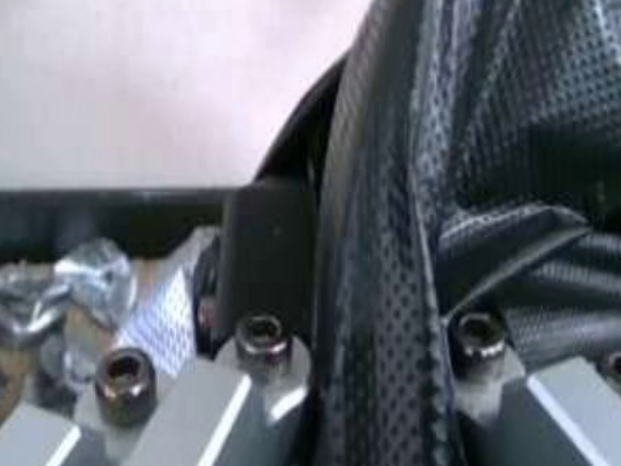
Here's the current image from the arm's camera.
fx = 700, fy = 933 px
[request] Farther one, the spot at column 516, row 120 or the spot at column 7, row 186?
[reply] spot at column 7, row 186
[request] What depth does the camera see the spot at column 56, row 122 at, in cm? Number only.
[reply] 44.8
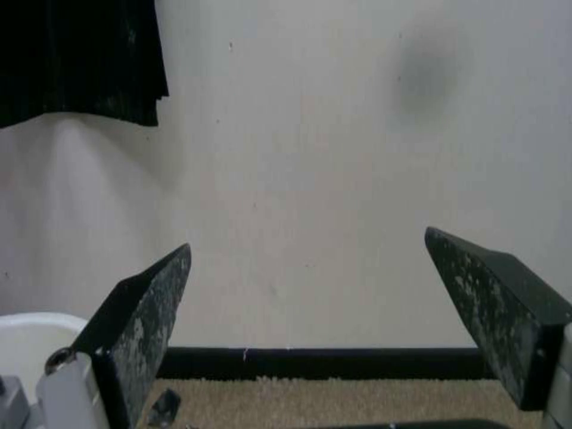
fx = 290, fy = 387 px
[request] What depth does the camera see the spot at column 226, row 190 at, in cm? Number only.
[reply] 45.2
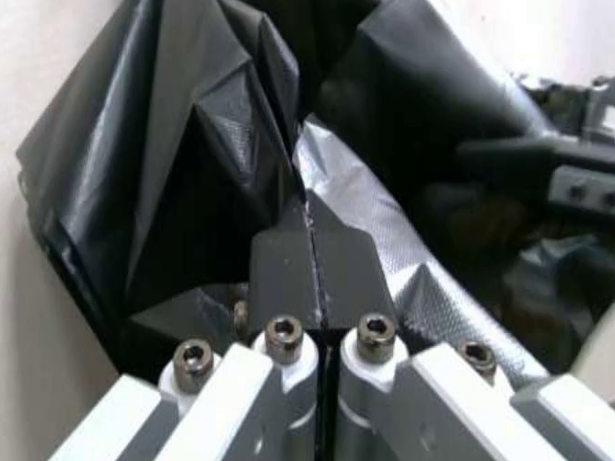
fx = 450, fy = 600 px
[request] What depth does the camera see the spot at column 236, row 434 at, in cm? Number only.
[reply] 7.9
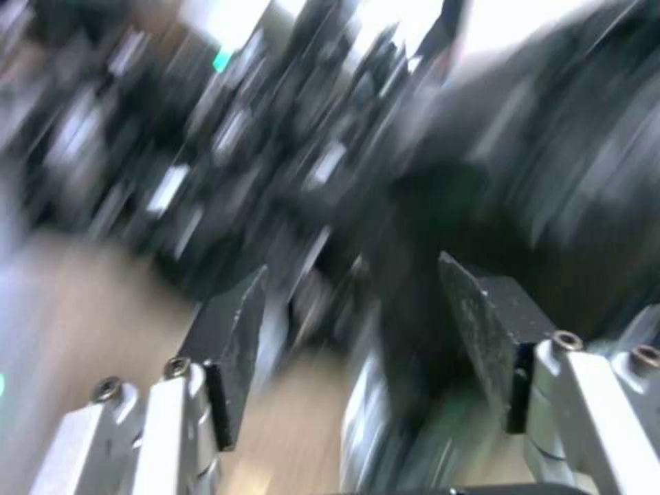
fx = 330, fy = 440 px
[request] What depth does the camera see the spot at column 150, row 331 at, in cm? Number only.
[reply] 54.4
